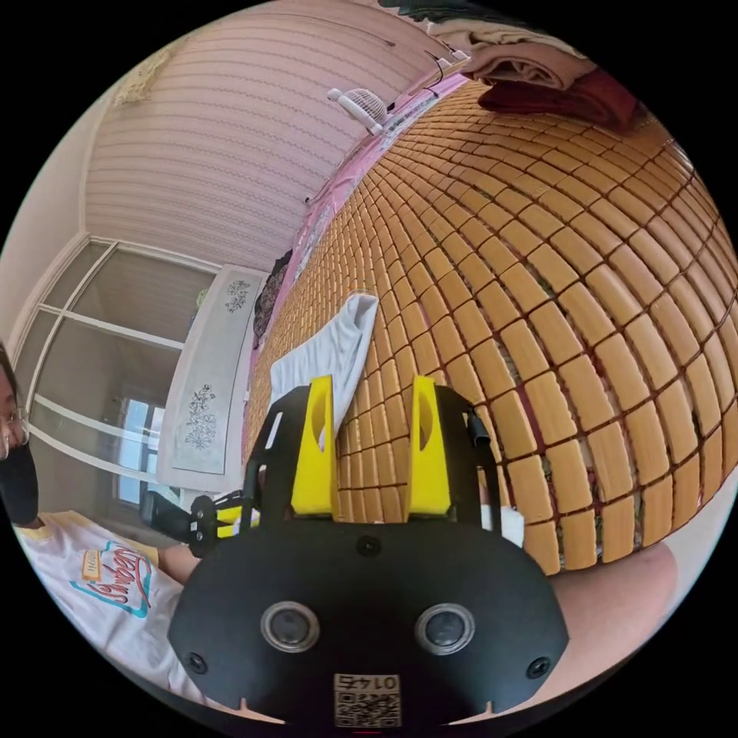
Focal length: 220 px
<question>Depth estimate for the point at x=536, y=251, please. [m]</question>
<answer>~0.120 m</answer>
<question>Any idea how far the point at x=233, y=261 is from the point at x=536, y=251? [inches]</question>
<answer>~91.9 in</answer>
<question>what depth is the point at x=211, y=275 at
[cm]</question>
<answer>~167.9 cm</answer>
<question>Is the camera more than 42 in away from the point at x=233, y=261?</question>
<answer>Yes</answer>
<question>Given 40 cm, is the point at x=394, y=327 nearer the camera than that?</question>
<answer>Yes</answer>
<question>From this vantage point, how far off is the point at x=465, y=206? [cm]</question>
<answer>~18.4 cm</answer>
